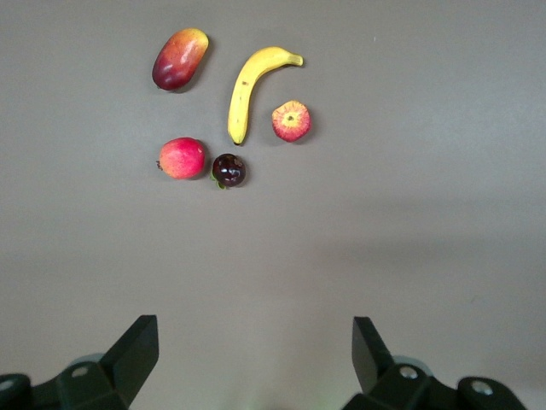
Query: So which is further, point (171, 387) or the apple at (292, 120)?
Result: Of the two, point (171, 387) and the apple at (292, 120), the farther is point (171, 387).
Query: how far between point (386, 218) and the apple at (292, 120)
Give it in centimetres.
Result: A string stretched from point (386, 218) to the apple at (292, 120) would measure 25.8 centimetres.
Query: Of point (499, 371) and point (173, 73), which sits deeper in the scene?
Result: Of point (499, 371) and point (173, 73), the more remote from the camera is point (499, 371).
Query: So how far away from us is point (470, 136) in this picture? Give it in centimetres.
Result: The distance between the camera and point (470, 136) comes out to 59.9 centimetres.
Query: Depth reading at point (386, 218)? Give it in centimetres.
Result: From where the picture was taken, point (386, 218) is about 63.1 centimetres away.
